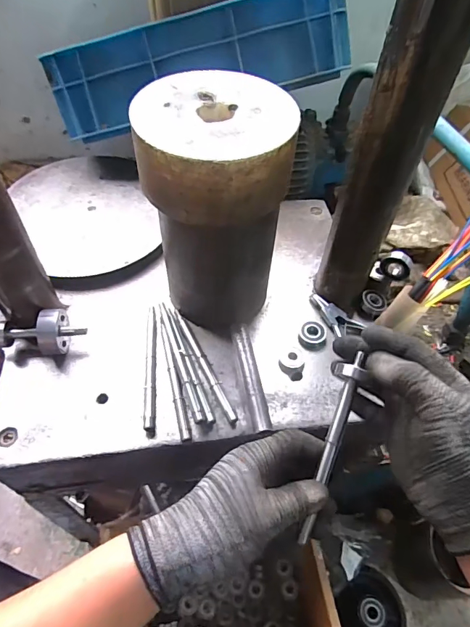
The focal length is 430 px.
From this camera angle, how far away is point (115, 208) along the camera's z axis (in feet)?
2.13

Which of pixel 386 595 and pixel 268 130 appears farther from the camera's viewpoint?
pixel 386 595

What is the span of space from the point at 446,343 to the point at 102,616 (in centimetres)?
56.1

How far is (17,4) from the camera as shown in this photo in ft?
2.54

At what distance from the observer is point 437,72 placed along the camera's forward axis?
336 millimetres

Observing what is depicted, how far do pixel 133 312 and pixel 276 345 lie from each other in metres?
0.19

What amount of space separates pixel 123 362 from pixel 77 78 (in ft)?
1.38

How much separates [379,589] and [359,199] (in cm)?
67.9

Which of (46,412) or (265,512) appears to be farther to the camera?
(46,412)

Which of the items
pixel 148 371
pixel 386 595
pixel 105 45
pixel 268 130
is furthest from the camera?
pixel 386 595

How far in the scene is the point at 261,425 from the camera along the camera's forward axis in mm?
452

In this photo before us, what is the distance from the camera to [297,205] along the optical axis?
0.70 meters

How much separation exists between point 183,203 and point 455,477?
0.29 m

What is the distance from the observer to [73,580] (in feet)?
0.94

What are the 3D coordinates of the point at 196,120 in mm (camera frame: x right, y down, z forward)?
(-33, -167, 370)

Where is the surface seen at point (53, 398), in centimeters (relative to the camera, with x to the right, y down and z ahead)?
(-20.8, 9.8, 48.9)

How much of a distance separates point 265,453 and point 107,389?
23.2cm

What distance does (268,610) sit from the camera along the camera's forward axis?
70.4 cm

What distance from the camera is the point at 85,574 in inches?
11.36

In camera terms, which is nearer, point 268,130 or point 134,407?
point 268,130

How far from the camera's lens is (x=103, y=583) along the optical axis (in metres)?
0.28

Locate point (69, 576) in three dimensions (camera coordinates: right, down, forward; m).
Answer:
(-0.112, 0.178, 0.289)

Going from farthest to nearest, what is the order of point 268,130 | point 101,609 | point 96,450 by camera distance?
1. point 96,450
2. point 268,130
3. point 101,609
